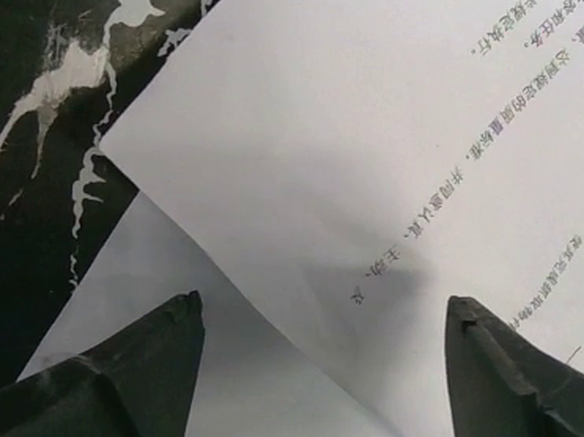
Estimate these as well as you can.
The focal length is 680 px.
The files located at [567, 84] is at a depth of 0.17 metres.
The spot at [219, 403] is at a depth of 0.16 metres.
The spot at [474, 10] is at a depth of 0.16 metres.
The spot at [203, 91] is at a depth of 0.14 metres.
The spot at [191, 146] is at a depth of 0.15 metres.
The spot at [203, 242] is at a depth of 0.15 metres.
